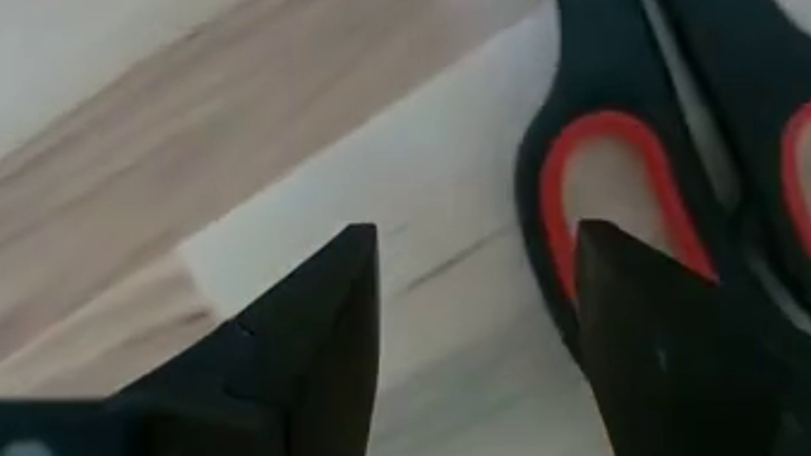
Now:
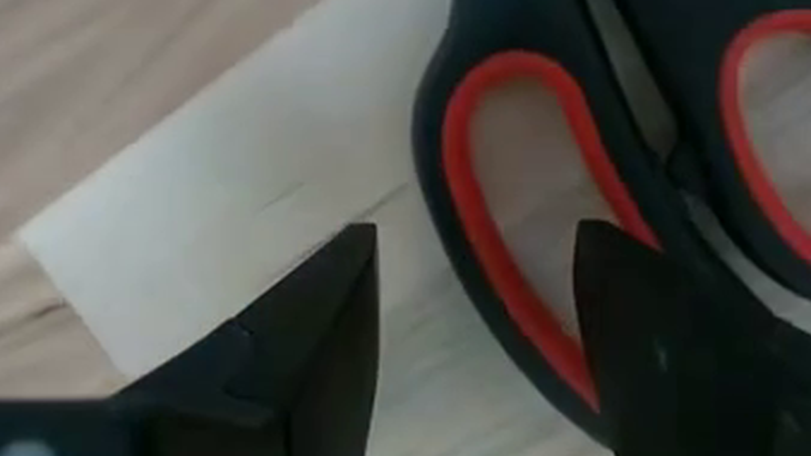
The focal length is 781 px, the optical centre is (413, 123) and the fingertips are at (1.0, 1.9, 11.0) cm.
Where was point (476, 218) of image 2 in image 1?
[564, 258]
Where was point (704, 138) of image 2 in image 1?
[765, 198]
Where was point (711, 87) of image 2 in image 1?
[773, 154]
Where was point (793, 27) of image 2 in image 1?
out of view
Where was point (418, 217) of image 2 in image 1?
[516, 254]
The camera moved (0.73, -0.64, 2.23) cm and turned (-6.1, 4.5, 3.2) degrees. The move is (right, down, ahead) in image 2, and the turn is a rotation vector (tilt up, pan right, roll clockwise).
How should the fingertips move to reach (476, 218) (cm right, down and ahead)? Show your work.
Match in image 1: (564, 258)
Lens distortion: small
Without the rotation = (564, 258) rotated by (6.1, -4.5, -3.2) degrees = (505, 166)
Disparity in y = 166 - 218 = -52 px
Pixels from centre = 166 - 123 = 43 px
Depth = (focal length * move down - pixels from centre * move ahead) / disparity = (781 * (-0.64) - 43 * 2.23) / (-52) = (-499.84 - 95.89) / (-52) = -595.73 / (-52) = 11.5 cm
Right of the camera = (x - centre x) * depth / focal length = (476 - 413) * 11.5 / 781 = 0.9 cm
Down from the camera = (y - centre y) * depth / focal length = (218 - 123) * 11.5 / 781 = 1.4 cm
Offset = (right, down, depth) - fingertips = (0.9, 1.4, 11.5) - (1.0, 1.9, 11.0) = (-0.1, -0.5, 0.5) cm
Between the fingers? maybe
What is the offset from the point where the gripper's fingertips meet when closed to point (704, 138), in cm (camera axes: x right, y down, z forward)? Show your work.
Match in image 1: (765, 198)
Lens distortion: small
Without the rotation = (765, 198) rotated by (6.1, -4.5, -3.2) degrees = (694, 96)
Disparity in y = 96 - 138 = -42 px
Pixels from centre = 96 - 123 = -27 px
Depth = (focal length * move down - pixels from centre * move ahead) / disparity = (781 * (-0.64) - (-27) * 2.23) / (-42) = (-499.84 - (-60.21)) / (-42) = -439.63 / (-42) = 10.5 cm
Right of the camera = (x - centre x) * depth / focal length = (704 - 413) * 10.5 / 781 = 3.9 cm
Down from the camera = (y - centre y) * depth / focal length = (138 - 123) * 10.5 / 781 = 0.2 cm
Offset = (right, down, depth) - fingertips = (3.9, 0.2, 10.5) - (1.0, 1.9, 11.0) = (2.9, -1.7, -0.5) cm
Between the fingers? maybe
